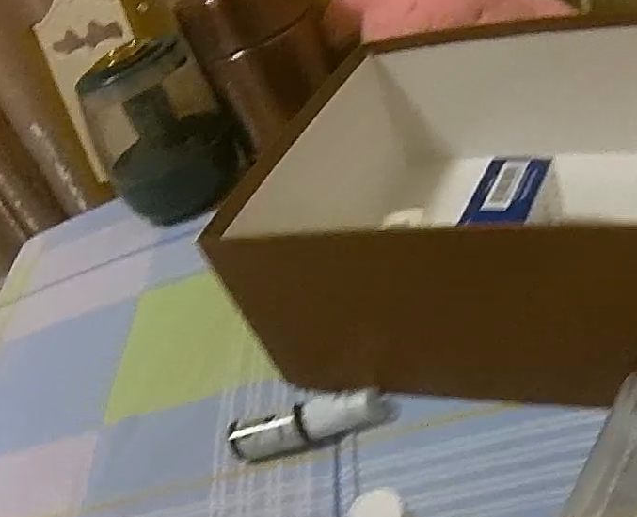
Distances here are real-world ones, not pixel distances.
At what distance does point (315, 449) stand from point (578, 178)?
0.27 m

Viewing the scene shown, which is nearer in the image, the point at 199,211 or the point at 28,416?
the point at 28,416

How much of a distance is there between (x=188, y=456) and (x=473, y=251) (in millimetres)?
229

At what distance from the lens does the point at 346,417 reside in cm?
37.4

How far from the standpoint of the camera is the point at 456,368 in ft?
1.15

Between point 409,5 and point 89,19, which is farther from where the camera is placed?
point 89,19

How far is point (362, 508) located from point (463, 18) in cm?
38.9

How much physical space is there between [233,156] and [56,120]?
1.10 metres

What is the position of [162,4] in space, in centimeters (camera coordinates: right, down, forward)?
(-35.6, -58.1, 149.1)

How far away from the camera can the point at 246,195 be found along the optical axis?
40.4cm

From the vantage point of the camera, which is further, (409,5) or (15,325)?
(15,325)

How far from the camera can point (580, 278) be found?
27.5cm

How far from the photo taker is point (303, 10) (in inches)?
22.48

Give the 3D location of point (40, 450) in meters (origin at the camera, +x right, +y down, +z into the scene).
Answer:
(-0.209, 0.131, 0.480)

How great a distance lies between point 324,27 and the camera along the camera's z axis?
0.61 meters

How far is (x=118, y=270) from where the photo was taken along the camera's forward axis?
0.64 metres

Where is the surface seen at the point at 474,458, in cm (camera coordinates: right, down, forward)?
(7.8, 9.9, 33.5)

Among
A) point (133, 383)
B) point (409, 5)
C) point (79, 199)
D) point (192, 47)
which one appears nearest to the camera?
point (133, 383)

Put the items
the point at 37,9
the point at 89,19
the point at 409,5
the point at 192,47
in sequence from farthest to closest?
the point at 37,9 → the point at 89,19 → the point at 192,47 → the point at 409,5

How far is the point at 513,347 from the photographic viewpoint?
321mm

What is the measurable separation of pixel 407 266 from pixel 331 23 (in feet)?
1.21

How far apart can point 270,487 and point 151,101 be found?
37.5 cm

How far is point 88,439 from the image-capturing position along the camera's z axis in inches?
18.44
